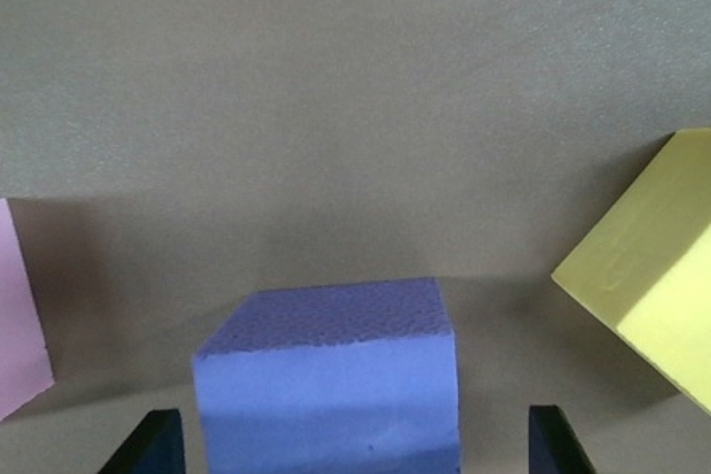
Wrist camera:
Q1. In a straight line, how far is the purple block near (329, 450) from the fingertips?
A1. 26 millimetres, roughly.

